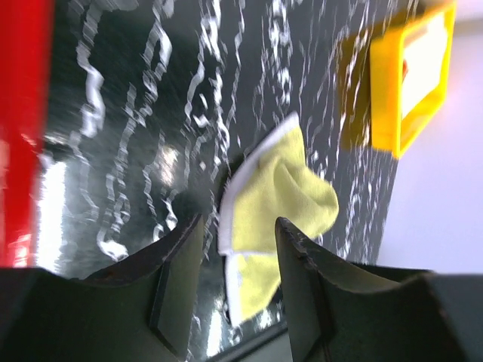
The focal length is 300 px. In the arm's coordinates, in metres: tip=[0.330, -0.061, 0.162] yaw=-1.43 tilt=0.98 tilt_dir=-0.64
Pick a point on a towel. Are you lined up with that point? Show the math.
Towel: pixel (274, 185)
Going straight down, the gripper lands at: (110, 174)
Offset right in the image ≈ 0.174 m
Offset up in the image ≈ -0.031 m
Image right, in the arm's axes = (cos(yaw), sin(yaw)) = (cos(-1.43), sin(-1.43)) = (0.140, -0.990)
Image up, in the arm's axes = (-sin(yaw), cos(yaw)) = (0.990, 0.140)
Move = offset right * image right + offset up * image up = 0.174 * (0.140, -0.990) + (-0.031) * (0.990, 0.140) = (-0.006, -0.177) m
New position = tip + move = (0.330, -0.061) + (-0.006, -0.177) = (0.324, -0.238) m
Distance to move = sqrt((-0.006)^2 + (-0.177)^2) = 0.177 m
Lined up (within 0.02 m)? 0.177 >= 0.02, so no
